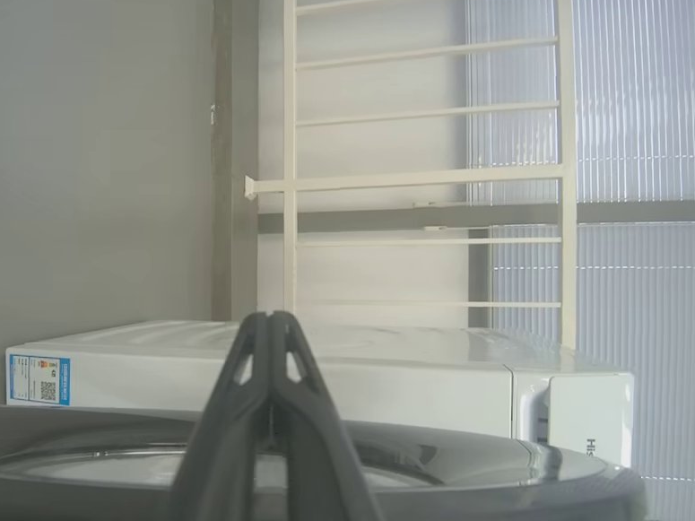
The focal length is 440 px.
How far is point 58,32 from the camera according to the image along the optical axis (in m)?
0.641

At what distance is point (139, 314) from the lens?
852 mm

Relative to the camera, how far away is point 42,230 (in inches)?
23.94

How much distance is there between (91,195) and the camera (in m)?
0.713

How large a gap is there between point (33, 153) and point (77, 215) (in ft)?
0.409

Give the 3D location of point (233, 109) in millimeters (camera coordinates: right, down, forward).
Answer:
(-325, -432, 1220)

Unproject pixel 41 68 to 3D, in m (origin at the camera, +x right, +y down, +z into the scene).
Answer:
(-0.470, -0.298, 0.607)

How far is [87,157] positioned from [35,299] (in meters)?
0.264

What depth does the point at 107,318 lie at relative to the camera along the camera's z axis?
29.30 inches

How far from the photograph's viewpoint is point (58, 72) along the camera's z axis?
0.640 m

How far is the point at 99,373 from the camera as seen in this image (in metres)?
0.533

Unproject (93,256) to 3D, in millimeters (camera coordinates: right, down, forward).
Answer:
(-445, -4, 720)

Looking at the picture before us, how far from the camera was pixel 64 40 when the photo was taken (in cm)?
65.2

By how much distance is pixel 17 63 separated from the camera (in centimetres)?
56.1
